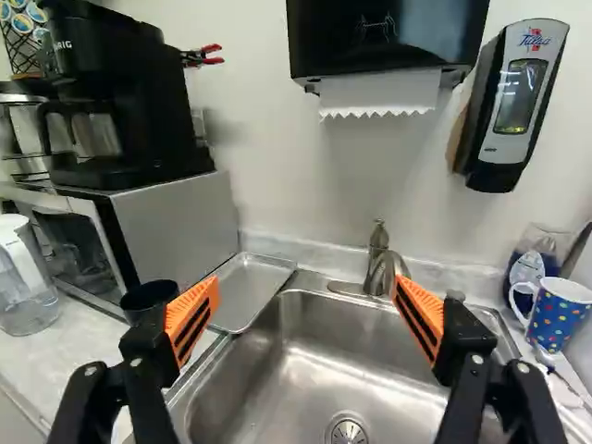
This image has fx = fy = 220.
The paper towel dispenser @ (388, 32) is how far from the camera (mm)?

328 mm, roughly.

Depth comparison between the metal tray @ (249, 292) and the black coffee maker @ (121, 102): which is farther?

The metal tray is the more distant one.

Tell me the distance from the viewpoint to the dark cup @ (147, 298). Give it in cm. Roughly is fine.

It's roughly 42 cm from the lens.

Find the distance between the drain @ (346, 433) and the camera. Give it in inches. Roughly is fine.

The drain @ (346, 433) sits about 21 in away.

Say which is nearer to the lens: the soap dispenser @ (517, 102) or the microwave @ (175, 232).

It looks like the soap dispenser is nearer.

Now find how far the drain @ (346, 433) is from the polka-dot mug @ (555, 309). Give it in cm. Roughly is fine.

53 cm or so.

